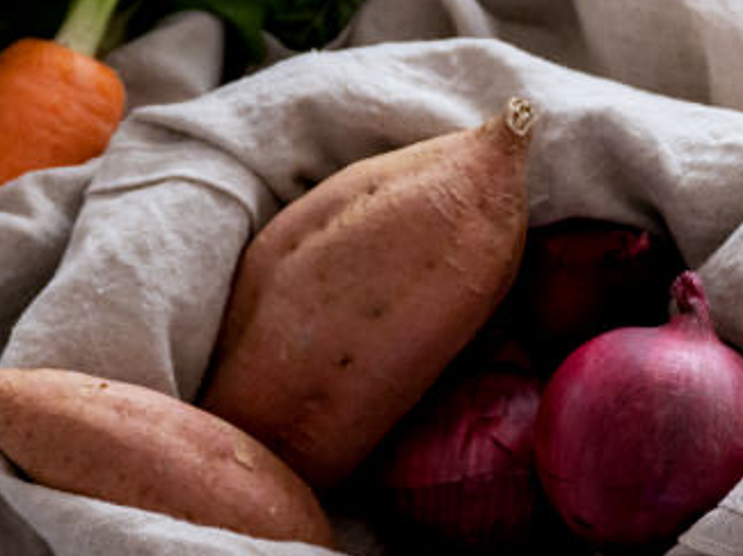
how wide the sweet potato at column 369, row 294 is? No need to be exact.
7 centimeters
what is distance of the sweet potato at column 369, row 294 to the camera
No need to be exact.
90 centimeters
